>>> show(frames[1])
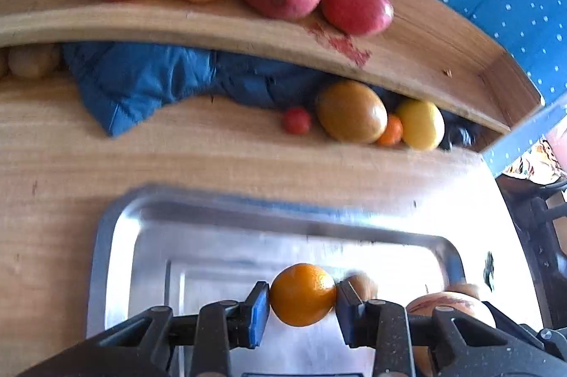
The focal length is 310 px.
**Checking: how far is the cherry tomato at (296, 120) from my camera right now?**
Seen from the camera, the cherry tomato at (296, 120) lies at a depth of 258 mm.

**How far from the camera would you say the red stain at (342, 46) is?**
The z-distance from the camera to the red stain at (342, 46) is 249 mm.

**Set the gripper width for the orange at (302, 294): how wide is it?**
To fit around the orange at (302, 294), the fingers should spread 33 mm.

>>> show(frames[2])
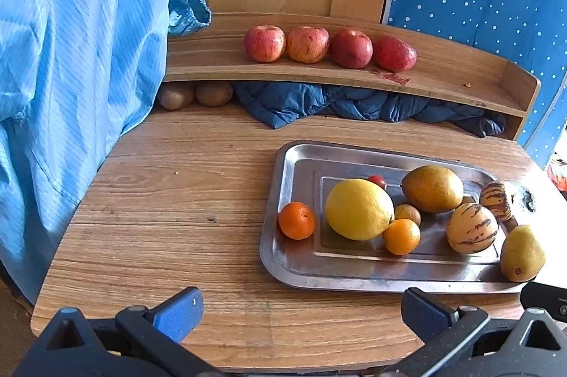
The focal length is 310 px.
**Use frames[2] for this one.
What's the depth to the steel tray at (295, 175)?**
The depth of the steel tray at (295, 175) is 353 mm.

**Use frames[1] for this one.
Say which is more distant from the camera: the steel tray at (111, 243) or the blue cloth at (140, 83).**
For the steel tray at (111, 243) versus the blue cloth at (140, 83), the deeper object is the blue cloth.

